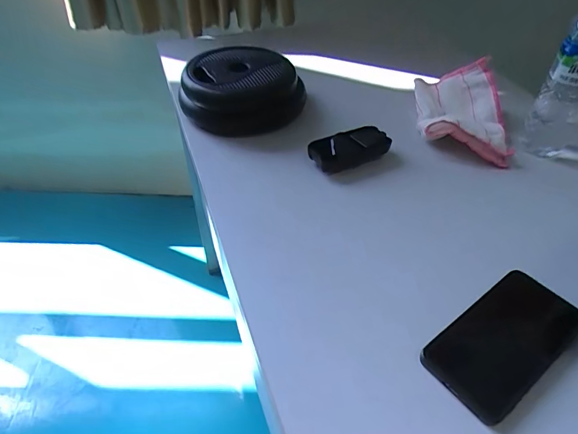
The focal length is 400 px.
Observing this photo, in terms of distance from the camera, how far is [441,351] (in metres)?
0.335

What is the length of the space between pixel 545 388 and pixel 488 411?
0.186ft

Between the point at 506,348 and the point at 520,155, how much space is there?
1.075ft

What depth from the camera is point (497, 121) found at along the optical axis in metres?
0.604

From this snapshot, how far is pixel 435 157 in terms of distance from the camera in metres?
0.568

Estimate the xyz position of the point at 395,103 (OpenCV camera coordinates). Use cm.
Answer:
(19.5, -20.7, 72.7)

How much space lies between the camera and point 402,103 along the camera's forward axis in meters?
0.715

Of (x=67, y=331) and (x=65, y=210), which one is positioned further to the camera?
(x=65, y=210)

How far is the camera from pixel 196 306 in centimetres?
125.8

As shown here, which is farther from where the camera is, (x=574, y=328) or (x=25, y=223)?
(x=25, y=223)

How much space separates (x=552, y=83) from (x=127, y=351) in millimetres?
1201

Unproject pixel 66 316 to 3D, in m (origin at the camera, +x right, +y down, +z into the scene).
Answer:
(-0.662, 0.295, 1.183)

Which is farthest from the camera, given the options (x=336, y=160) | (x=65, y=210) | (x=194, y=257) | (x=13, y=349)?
(x=65, y=210)

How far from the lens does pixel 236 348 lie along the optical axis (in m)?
1.164

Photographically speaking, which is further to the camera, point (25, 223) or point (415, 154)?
point (25, 223)

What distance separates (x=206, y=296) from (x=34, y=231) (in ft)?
2.322

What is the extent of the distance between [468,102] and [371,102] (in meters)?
0.185

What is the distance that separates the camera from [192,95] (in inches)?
21.87

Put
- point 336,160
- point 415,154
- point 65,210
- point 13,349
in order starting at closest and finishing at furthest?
point 336,160 < point 415,154 < point 13,349 < point 65,210

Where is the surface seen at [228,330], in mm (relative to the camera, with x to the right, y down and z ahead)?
(-179, 333, 1172)

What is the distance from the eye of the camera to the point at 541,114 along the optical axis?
54.8cm

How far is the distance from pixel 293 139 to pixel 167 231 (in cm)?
104.7

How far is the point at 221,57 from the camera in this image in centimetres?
59.5
